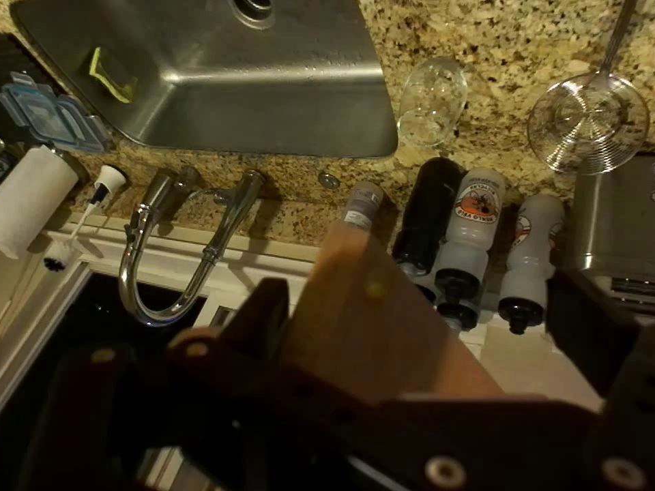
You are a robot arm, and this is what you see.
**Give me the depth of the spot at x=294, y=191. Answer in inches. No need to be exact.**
It's roughly 44 inches from the lens.

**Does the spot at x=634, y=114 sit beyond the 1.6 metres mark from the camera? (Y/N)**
N

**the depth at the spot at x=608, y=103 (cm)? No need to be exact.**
It's about 65 centimetres away.

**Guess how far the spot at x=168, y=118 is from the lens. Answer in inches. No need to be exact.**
Close to 49 inches.

